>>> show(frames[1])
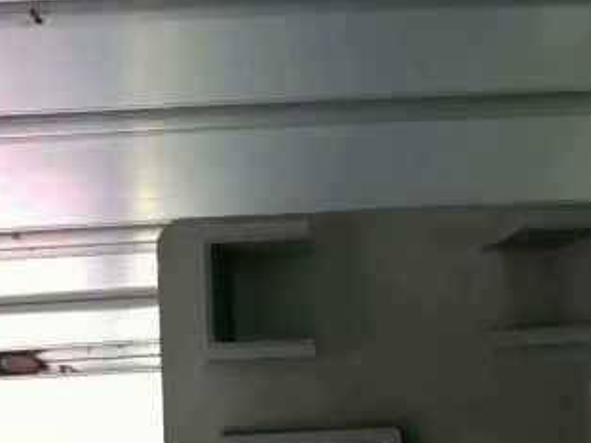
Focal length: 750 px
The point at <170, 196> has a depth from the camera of 25.7 cm.
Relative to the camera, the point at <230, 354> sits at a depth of 20.6 cm.
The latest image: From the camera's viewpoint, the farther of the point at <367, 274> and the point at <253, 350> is the point at <367, 274>.
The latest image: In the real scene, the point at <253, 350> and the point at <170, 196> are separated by 7.4 cm, point to point.
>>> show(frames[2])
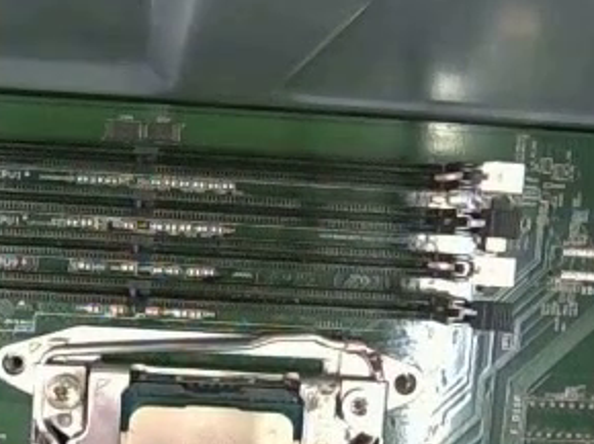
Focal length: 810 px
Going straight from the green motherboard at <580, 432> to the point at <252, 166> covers 10.6 cm.
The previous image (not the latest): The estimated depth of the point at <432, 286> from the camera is 25.1 cm.
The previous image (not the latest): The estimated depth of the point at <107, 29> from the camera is 26.5 cm.
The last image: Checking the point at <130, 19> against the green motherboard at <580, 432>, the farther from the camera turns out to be the green motherboard at <580, 432>.
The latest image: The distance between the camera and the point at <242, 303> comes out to 19.4 cm.
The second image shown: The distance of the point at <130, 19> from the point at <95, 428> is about 9.8 cm.
